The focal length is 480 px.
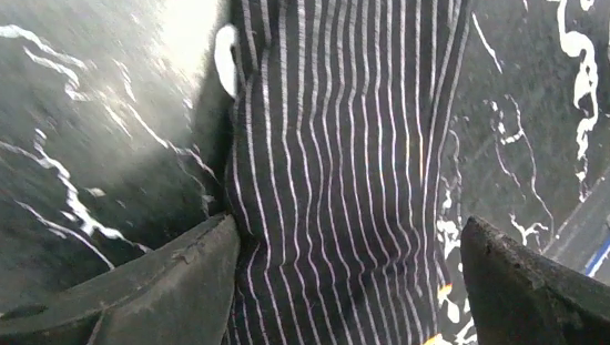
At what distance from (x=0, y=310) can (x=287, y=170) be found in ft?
0.265

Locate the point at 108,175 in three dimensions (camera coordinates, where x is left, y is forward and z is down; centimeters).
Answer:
(5.1, 13.1, 0.1)

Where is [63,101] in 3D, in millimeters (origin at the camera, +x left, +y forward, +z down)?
(57, 120, -17)

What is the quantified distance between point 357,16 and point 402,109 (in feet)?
0.121

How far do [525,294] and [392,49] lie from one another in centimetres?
9.5

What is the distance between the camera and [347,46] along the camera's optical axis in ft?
0.483

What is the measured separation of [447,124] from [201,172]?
0.101 metres

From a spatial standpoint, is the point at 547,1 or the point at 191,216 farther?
the point at 547,1

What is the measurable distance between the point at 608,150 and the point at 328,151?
0.227 meters

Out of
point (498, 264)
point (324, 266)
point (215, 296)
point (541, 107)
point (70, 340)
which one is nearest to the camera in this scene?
point (70, 340)

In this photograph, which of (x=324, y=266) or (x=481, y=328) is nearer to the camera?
(x=481, y=328)

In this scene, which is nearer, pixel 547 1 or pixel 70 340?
pixel 70 340

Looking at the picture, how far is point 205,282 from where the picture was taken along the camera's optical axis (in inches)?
4.70

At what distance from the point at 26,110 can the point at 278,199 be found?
6.7cm

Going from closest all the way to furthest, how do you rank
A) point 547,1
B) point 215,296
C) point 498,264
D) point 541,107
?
point 498,264 < point 215,296 < point 547,1 < point 541,107

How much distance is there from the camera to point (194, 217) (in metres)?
0.148

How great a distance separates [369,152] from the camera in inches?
6.35

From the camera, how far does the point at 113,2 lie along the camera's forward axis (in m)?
0.119

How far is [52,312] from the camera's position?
0.076 m

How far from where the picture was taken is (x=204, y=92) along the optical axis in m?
0.137

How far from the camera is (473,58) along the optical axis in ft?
0.628

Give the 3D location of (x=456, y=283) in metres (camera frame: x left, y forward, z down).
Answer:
(-0.075, 0.232, 0.055)

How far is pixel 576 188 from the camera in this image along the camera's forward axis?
0.275m
